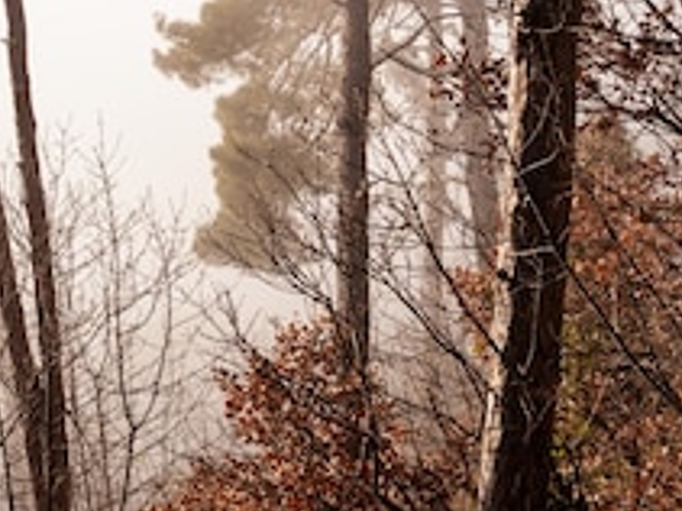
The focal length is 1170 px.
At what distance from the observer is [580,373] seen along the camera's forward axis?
20.5ft

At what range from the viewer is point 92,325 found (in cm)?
555

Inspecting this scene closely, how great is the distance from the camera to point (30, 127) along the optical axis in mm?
9029

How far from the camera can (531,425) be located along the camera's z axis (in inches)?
173

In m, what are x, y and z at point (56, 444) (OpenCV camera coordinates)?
(-1.59, 1.06, 6.41)

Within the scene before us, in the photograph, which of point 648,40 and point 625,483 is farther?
point 625,483

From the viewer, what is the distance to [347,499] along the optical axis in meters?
6.42

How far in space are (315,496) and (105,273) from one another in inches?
76.0

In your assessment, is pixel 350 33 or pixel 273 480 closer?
pixel 273 480

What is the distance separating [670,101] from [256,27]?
1397cm

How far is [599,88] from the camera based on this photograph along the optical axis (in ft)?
18.9

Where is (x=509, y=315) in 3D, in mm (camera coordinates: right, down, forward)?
(634, 230, 4515)

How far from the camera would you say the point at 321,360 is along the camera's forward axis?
307 inches

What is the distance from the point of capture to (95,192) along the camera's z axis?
242 inches

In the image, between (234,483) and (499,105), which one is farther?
(234,483)

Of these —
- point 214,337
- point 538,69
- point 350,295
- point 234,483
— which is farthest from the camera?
point 350,295

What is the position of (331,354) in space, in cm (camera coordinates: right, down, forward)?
(-7, 65, 769)

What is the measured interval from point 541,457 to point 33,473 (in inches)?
103

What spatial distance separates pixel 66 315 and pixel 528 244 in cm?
259

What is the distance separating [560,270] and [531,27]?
3.32ft

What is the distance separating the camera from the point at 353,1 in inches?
429

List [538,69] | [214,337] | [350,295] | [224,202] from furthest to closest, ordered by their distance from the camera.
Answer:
[224,202]
[350,295]
[214,337]
[538,69]

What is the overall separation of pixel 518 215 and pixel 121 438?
2376mm
